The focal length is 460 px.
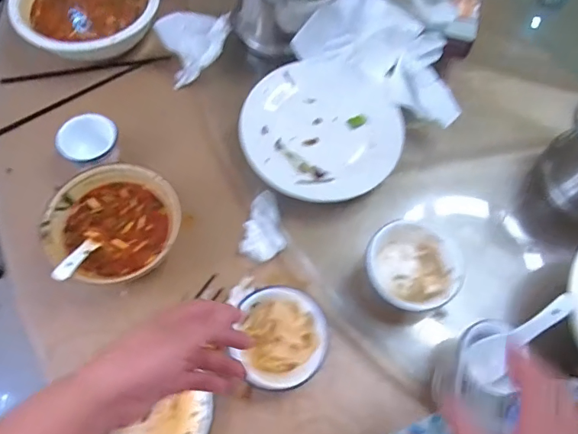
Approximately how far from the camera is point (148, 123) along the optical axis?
68.7 cm

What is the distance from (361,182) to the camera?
61.7 cm

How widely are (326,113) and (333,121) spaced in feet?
0.051

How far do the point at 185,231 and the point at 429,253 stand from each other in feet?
1.061

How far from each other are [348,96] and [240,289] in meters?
0.317

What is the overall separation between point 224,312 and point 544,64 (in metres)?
0.705

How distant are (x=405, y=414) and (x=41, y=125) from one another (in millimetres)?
635

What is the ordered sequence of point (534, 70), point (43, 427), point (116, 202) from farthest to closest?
point (534, 70) → point (116, 202) → point (43, 427)

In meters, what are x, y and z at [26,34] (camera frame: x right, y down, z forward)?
(-0.393, -0.274, 0.686)

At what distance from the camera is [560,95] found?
711 mm

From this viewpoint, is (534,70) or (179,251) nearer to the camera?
(179,251)

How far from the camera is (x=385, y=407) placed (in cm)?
53.7

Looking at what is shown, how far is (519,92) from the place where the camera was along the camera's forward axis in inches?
28.78

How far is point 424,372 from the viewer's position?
0.547 m

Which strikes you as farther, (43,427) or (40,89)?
(40,89)

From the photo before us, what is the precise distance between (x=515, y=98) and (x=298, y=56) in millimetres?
349

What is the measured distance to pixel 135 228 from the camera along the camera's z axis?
58.2 cm

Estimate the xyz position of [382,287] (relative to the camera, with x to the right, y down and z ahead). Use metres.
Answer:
(0.109, 0.083, 0.538)

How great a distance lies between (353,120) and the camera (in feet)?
2.141

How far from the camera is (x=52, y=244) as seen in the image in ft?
1.821

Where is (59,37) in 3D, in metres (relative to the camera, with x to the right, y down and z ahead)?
(-0.350, -0.275, 0.700)

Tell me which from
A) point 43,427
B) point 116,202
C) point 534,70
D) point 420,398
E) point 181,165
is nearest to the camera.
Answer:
point 43,427

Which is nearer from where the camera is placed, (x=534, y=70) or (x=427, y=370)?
(x=427, y=370)
